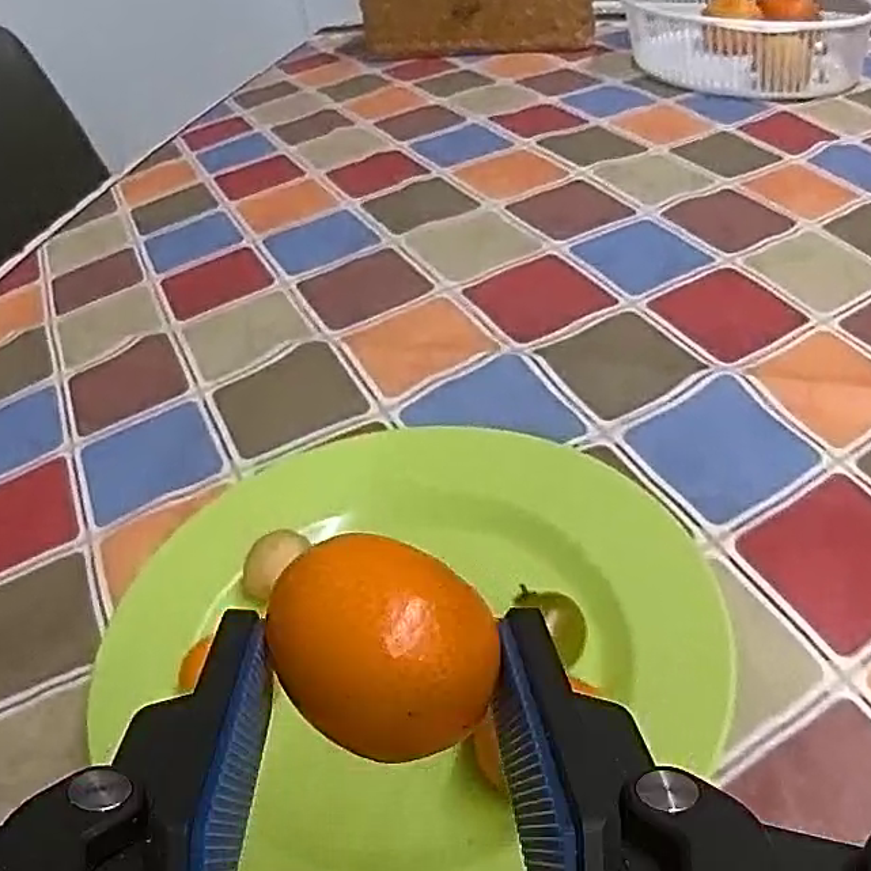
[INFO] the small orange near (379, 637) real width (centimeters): 3.4
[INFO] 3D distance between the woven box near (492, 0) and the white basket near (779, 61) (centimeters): 32.8
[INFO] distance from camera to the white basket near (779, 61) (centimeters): 61.5
